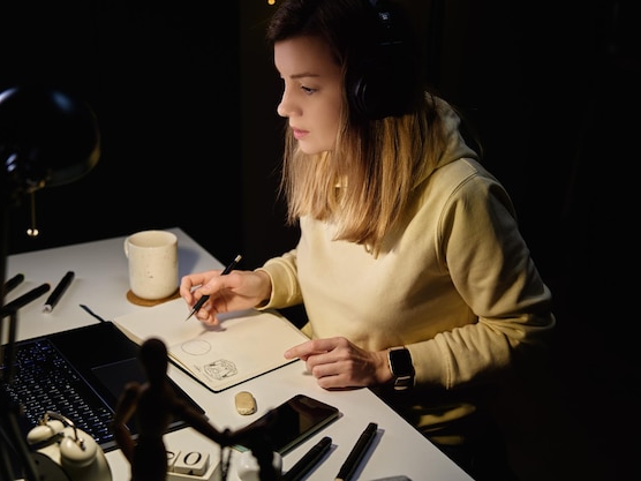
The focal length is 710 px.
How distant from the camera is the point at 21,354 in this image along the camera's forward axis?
118cm

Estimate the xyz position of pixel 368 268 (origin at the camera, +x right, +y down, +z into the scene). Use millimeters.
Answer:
(87, 50, 1285)

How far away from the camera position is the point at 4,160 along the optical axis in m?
0.63

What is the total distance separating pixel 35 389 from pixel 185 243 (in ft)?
2.24

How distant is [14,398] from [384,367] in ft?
1.90

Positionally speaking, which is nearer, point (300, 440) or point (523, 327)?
point (300, 440)

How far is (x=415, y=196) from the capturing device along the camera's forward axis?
1.24m

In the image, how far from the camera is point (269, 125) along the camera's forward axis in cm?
220

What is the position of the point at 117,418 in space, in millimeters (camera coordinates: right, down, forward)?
(-206, 180, 714)

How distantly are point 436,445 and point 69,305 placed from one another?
80 cm

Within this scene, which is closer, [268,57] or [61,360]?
[61,360]

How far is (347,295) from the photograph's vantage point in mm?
1310

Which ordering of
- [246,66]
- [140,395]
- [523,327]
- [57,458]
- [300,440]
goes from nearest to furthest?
1. [140,395]
2. [57,458]
3. [300,440]
4. [523,327]
5. [246,66]

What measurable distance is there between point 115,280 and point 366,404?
686 millimetres

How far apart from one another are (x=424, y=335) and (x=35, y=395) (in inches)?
26.2

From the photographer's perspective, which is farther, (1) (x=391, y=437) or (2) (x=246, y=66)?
(2) (x=246, y=66)

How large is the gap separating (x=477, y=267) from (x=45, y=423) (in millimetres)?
701

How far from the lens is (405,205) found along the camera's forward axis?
4.05ft

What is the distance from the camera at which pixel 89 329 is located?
131 centimetres

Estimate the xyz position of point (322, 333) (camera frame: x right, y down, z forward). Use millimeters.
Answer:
(4, 187, 1417)

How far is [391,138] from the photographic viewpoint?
1.20 metres

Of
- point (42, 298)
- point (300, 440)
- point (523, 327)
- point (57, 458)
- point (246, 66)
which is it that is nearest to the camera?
point (57, 458)

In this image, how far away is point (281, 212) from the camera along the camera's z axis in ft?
7.69
